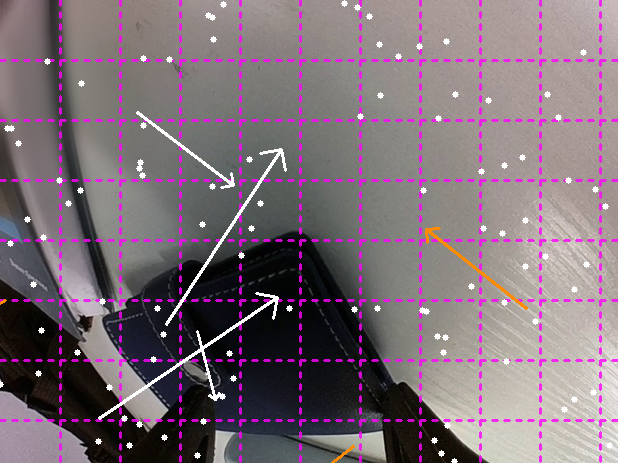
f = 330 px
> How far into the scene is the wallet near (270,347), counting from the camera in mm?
94
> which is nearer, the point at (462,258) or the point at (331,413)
point at (462,258)
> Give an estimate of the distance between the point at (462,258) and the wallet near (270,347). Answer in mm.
59
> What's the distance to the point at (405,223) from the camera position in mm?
76
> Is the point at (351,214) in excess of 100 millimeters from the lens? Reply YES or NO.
NO.
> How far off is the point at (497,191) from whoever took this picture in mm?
64
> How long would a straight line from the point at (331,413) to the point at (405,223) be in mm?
71
